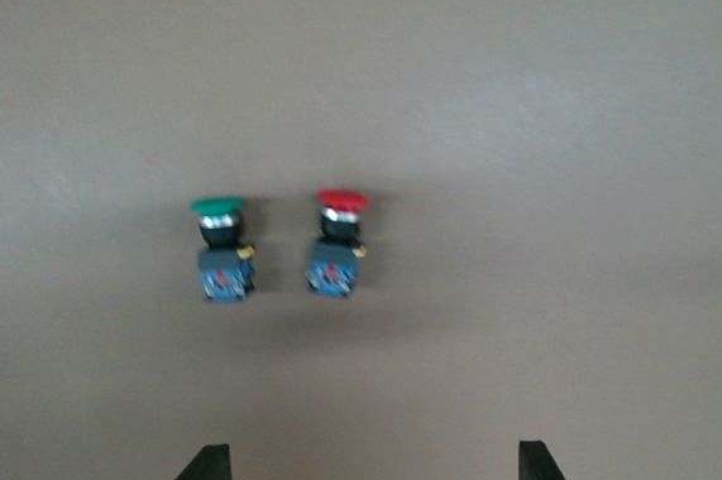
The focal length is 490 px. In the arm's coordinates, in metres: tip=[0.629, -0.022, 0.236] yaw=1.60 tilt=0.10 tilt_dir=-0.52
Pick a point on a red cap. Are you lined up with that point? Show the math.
Red cap: at (344, 201)
Where the gripper would land: (407, 284)
Gap right in the image ≈ -0.045 m
Gap up in the image ≈ 0.070 m
Image right, in the arm's axes = (cos(yaw), sin(yaw)) = (cos(1.60), sin(1.60)) = (-0.029, 1.000)
Image up, in the arm's axes = (-sin(yaw), cos(yaw)) = (-1.000, -0.029)
Move = gap right * image right + gap up * image up = -0.045 * (-0.029, 1.000) + 0.070 * (-1.000, -0.029) = (-0.069, -0.047) m
Goal = tip + move = (0.629, -0.022) + (-0.069, -0.047) = (0.560, -0.069) m
Distance to move = sqrt((-0.069)^2 + (-0.047)^2) = 0.083 m
Lined up (within 0.02 m)? 0.083 >= 0.02, so no
